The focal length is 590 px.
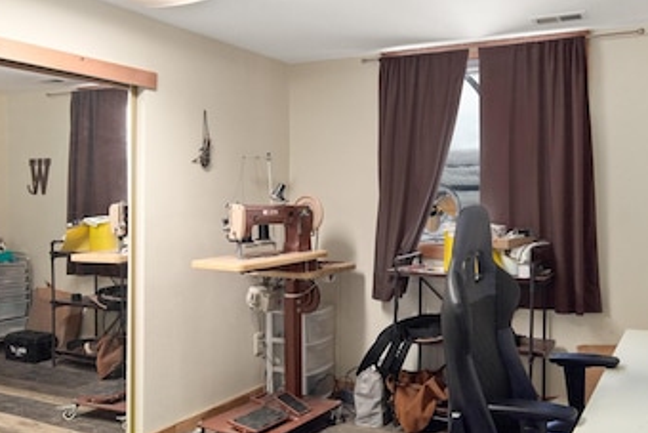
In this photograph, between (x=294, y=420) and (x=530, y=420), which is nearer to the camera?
(x=530, y=420)

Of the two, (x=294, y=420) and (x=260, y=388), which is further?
(x=260, y=388)

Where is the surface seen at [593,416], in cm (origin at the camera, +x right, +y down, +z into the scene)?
(75, 56, 148)

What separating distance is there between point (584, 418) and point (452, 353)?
41 cm

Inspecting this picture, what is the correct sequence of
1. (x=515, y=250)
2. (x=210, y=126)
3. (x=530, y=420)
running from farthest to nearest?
(x=210, y=126) > (x=515, y=250) > (x=530, y=420)

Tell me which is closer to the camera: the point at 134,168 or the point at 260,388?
the point at 134,168

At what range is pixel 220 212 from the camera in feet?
13.0

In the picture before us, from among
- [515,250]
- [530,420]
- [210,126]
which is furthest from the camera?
[210,126]

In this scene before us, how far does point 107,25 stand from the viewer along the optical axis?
11.1ft

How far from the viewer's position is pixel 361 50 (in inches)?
161

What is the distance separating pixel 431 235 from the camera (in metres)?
3.92

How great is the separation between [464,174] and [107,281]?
228cm

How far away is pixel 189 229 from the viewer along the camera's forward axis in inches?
148

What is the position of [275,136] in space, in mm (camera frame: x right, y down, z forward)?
(-316, -556, 4436)

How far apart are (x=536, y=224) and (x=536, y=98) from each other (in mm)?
751

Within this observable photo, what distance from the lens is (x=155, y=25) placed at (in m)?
3.62

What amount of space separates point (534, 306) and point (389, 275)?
101 centimetres

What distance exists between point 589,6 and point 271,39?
75.8 inches

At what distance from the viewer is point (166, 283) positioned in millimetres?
3606

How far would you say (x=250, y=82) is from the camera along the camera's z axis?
13.9 ft

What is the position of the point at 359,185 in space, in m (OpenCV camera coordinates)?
(0.27, -0.21, 4.23)

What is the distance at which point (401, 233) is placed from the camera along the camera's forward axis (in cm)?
390

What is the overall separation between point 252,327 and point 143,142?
143cm
